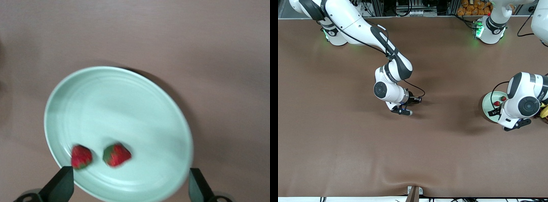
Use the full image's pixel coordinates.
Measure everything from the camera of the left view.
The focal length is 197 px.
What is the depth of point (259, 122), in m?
0.219
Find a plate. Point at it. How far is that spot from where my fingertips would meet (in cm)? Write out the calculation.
Where the fingertips would meet: pixel (131, 179), depth ≈ 16.4 cm
Plate: pixel (117, 108), depth ≈ 25.2 cm
Forward = object depth - fingertip depth = 25.2 - 16.4 = 8.8 cm
Right of the fingertips ≈ -2.3 cm
Down from the fingertips ≈ -5.8 cm
Total distance = √(forward² + right² + down²) = √(8.8² + (-2.3)² + (-5.8)²) = 10.8 cm
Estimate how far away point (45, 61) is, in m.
0.262
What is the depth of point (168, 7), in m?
0.203
